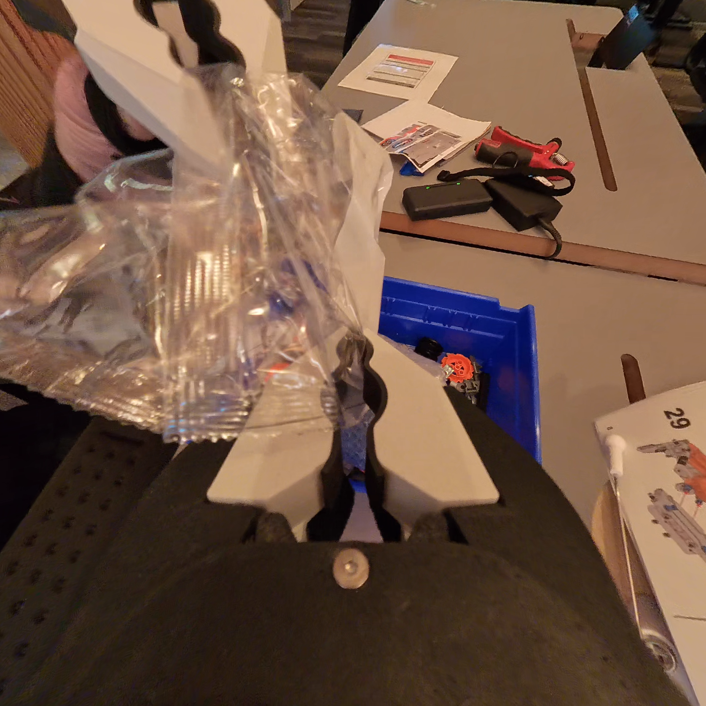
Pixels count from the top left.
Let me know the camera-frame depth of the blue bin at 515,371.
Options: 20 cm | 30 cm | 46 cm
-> 30 cm
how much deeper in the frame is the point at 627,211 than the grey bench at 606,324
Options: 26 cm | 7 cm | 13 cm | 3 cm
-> 7 cm
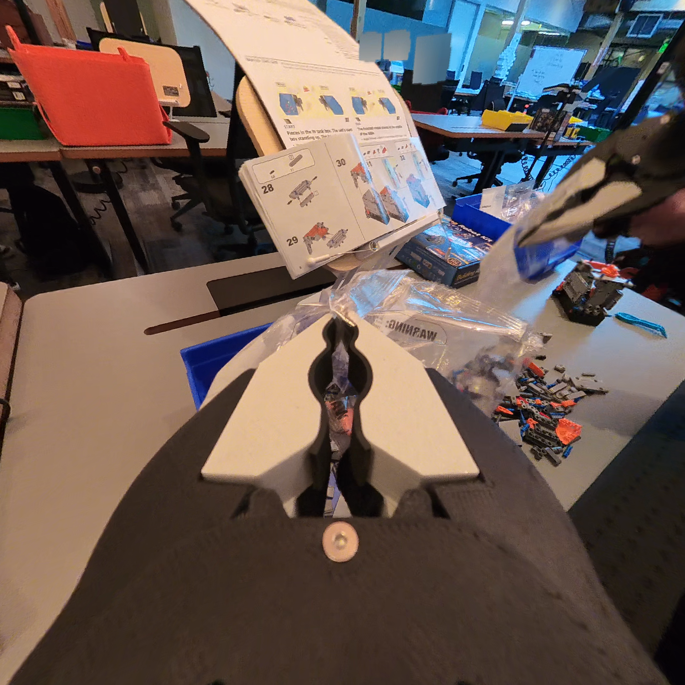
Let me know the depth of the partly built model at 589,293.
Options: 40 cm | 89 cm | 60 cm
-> 60 cm
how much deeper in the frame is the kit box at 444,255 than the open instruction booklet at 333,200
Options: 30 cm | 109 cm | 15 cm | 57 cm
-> 30 cm
